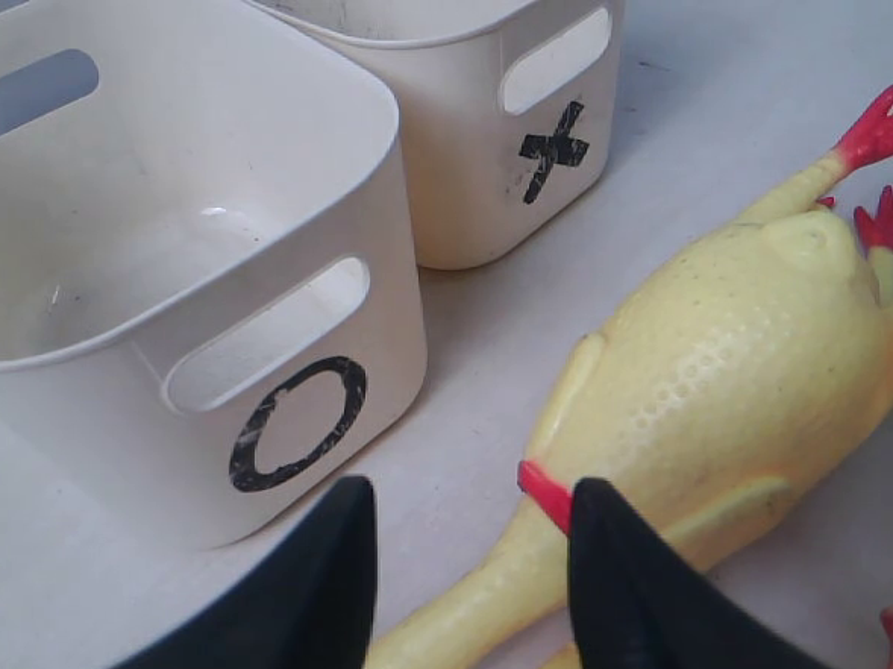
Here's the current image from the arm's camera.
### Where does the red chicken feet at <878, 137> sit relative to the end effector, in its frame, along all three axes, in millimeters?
161 mm to the right; 39 mm up; 205 mm forward

